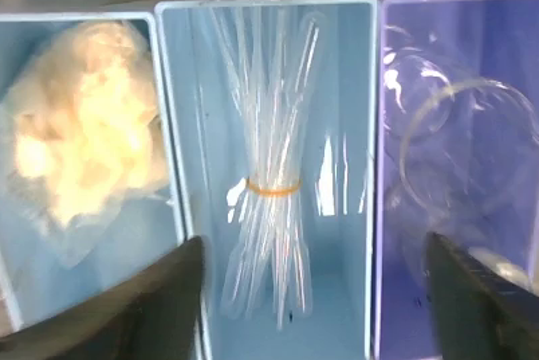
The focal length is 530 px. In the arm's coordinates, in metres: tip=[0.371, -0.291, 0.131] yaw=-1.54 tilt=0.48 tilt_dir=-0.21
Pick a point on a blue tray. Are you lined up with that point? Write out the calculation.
Blue tray: pixel (267, 2)
Going straight down, the gripper lands at: (288, 121)
Error right in the picture: about -0.009 m
Error up in the picture: about 0.061 m
Picture right, in the arm's axes = (cos(yaw), sin(yaw)) = (cos(-1.54), sin(-1.54)) = (0.031, -1.000)
Picture up, in the arm's axes = (-sin(yaw), cos(yaw)) = (1.000, 0.031)
Move = error right * picture right + error up * picture up = -0.009 * (0.031, -1.000) + 0.061 * (1.000, 0.031) = (0.061, 0.011) m
Goal = tip + move = (0.371, -0.291) + (0.061, 0.011) = (0.432, -0.280) m
Length of the move = sqrt(0.061^2 + 0.011^2) = 0.062 m
Lined up (within 0.02 m)? 0.062 >= 0.02, so no
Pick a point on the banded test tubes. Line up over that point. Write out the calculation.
Banded test tubes: pixel (267, 179)
Going straight down, the gripper lands at: (288, 121)
Error right in the picture: about -0.012 m
Error up in the picture: about -0.020 m
Picture right, in the arm's axes = (cos(yaw), sin(yaw)) = (cos(-1.54), sin(-1.54)) = (0.031, -1.000)
Picture up, in the arm's axes = (-sin(yaw), cos(yaw)) = (1.000, 0.031)
Move = error right * picture right + error up * picture up = -0.012 * (0.031, -1.000) + (-0.020) * (1.000, 0.031) = (-0.020, 0.011) m
Goal = tip + move = (0.371, -0.291) + (-0.020, 0.011) = (0.351, -0.280) m
Length of the move = sqrt((-0.020)^2 + 0.011^2) = 0.023 m
Lined up before the move (within 0.02 m)? 0.023 >= 0.02, so no
